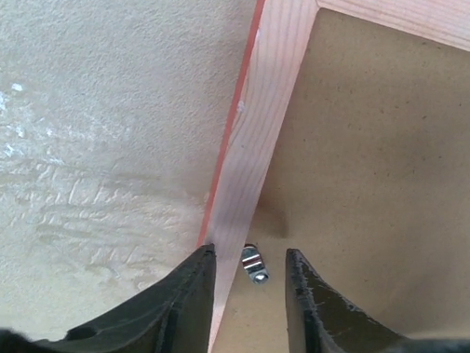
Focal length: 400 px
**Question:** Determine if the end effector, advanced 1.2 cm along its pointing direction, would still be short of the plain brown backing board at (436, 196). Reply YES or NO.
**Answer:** YES

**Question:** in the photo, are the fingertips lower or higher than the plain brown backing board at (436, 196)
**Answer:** In the photo, the fingertips appear lower than the plain brown backing board at (436, 196).

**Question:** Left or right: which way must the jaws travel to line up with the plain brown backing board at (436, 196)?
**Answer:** Right, as far as I can tell.

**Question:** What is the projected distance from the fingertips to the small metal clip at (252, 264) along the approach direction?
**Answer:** Still 7 mm.

